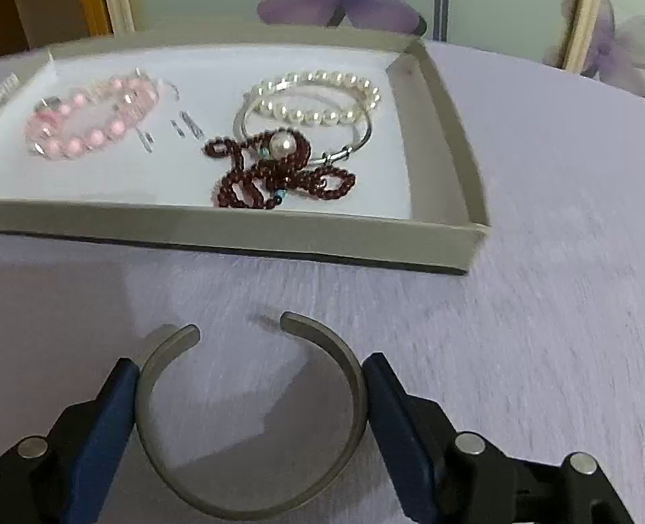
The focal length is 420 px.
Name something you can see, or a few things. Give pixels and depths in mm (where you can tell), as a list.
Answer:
- grey cuff bangle (253, 413)
- dark red beads (280, 171): 184 mm
- pink bracelet (91, 117)
- tray (186, 232): 150 mm

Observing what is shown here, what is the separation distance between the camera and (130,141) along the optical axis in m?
0.21

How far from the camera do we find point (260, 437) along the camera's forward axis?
0.12m

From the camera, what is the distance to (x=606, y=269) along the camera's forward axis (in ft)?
0.56

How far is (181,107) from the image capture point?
0.757ft

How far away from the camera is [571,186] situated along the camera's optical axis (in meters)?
0.21

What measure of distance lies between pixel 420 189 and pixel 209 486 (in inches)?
5.98

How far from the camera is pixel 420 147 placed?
210 mm

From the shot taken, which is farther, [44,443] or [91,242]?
[91,242]

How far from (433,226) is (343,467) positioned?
82mm

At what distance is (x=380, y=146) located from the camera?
0.21 meters

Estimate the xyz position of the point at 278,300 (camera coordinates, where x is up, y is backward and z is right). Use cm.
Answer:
(-1.4, -15.0, -1.6)

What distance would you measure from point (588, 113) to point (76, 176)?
370mm

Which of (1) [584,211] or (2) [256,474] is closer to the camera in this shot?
(2) [256,474]

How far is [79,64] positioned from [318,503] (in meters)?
0.34

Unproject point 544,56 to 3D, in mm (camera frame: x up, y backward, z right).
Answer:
(365, -617, 425)

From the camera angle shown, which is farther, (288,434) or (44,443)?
(288,434)

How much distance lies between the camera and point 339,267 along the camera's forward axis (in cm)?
16.1
